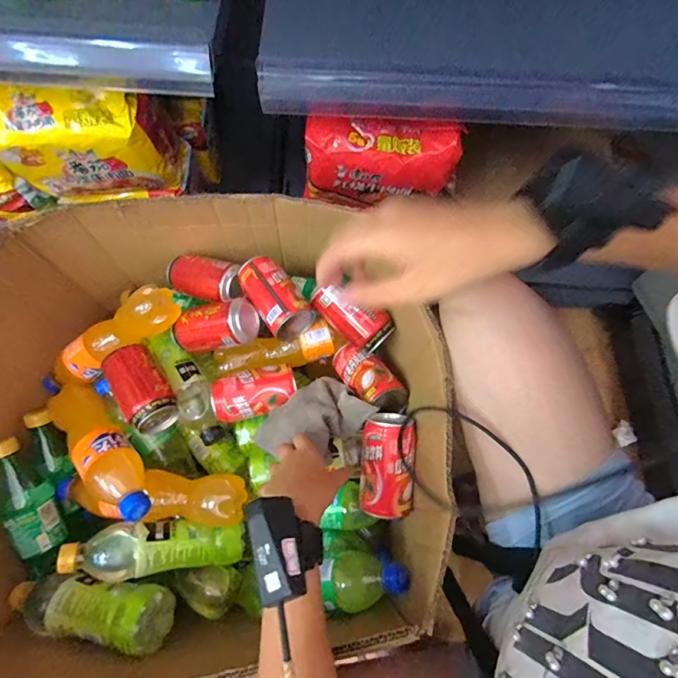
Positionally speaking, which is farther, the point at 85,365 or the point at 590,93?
the point at 85,365

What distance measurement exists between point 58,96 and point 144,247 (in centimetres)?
20.2

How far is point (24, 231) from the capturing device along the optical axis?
1.658 feet

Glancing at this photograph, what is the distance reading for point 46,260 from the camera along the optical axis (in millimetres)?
567

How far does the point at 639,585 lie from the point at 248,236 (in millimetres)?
573

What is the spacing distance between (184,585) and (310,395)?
0.290 meters

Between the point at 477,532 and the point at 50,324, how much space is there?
691 mm

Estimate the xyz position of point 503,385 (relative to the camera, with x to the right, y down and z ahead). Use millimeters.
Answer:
(168, 47, 415)

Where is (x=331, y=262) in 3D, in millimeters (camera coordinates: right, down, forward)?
(-5, -53, 283)

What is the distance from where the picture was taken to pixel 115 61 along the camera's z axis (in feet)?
1.426

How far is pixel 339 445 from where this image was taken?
54.1 cm

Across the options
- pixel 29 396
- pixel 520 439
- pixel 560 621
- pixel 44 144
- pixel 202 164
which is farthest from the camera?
pixel 202 164

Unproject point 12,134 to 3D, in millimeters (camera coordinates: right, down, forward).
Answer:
(-399, -250, 495)

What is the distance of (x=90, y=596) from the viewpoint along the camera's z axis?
448 millimetres

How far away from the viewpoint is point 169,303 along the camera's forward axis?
1.791ft

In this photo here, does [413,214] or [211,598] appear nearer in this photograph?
[413,214]

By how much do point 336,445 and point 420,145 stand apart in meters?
0.400

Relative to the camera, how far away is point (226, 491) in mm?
506

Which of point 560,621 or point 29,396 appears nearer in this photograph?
point 560,621

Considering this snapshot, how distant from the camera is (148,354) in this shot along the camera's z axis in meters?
0.553

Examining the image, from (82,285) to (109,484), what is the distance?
344 millimetres

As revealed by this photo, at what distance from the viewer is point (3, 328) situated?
1.731 ft

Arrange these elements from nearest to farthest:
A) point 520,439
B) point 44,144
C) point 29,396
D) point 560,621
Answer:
point 560,621 < point 520,439 < point 44,144 < point 29,396
